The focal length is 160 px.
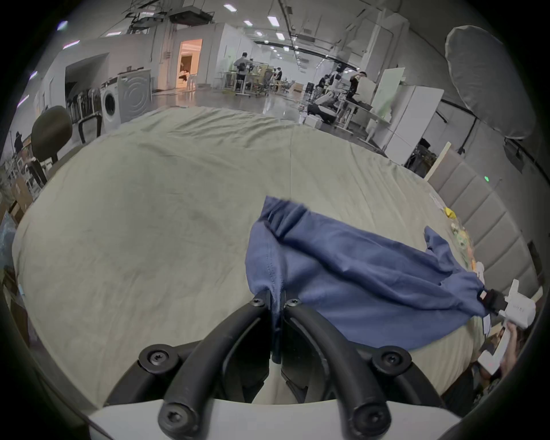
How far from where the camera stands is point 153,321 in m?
0.13

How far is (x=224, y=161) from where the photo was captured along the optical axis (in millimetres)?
344

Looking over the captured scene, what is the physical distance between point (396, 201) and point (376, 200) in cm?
11.7

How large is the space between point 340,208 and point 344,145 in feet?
1.60

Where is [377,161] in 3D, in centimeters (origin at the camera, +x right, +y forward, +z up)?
(50.7, 66.9, 29.5)

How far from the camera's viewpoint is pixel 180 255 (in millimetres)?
190

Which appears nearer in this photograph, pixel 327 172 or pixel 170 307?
pixel 170 307

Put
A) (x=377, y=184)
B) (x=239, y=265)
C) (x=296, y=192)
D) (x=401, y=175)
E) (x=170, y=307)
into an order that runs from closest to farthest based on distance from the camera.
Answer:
1. (x=170, y=307)
2. (x=239, y=265)
3. (x=296, y=192)
4. (x=377, y=184)
5. (x=401, y=175)

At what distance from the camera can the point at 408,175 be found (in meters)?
0.72

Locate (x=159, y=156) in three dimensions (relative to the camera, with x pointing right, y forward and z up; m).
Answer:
(-0.281, 0.311, 0.157)

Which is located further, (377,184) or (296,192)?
(377,184)

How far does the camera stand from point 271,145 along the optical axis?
17.68 inches

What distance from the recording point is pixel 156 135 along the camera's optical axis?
0.37 m

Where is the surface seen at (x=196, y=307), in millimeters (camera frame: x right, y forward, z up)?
(-91, 156, -100)

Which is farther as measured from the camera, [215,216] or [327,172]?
[327,172]

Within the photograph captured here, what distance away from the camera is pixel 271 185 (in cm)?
32.6

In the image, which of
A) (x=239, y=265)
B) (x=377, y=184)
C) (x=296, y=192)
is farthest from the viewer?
(x=377, y=184)

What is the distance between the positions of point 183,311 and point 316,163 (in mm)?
454

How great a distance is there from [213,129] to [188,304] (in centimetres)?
51.2

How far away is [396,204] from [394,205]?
1.7 centimetres

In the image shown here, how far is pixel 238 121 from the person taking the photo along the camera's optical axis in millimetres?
543

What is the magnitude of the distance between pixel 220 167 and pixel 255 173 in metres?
0.08

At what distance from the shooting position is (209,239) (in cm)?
21.7
